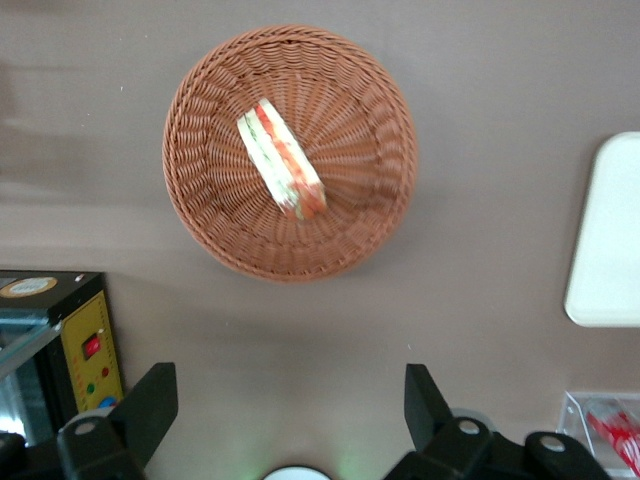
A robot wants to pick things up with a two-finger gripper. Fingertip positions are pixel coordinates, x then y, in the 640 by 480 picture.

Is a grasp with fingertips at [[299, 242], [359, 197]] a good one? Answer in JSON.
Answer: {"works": false, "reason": "misses"}

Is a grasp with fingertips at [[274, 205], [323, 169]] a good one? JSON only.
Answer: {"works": true}

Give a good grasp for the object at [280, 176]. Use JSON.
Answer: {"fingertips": [[259, 200], [319, 148]]}

